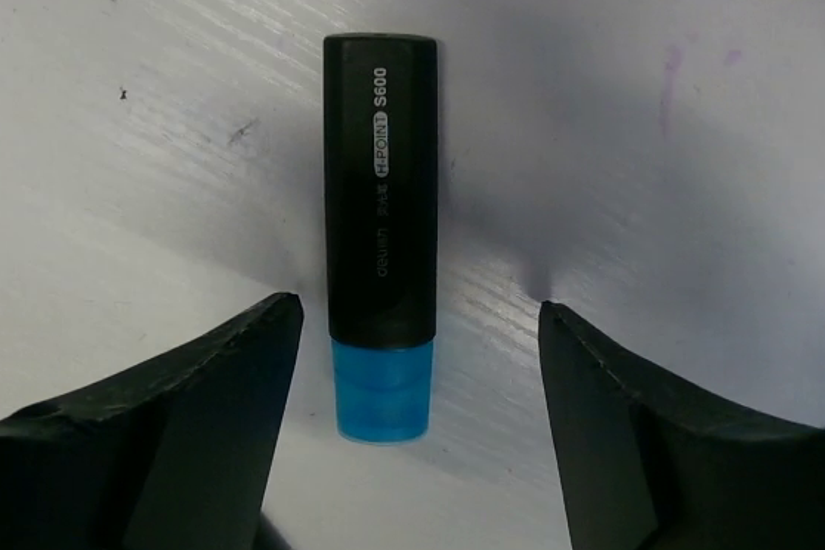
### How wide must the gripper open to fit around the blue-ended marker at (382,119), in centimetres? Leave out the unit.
2.6

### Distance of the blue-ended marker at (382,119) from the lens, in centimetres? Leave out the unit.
12.5

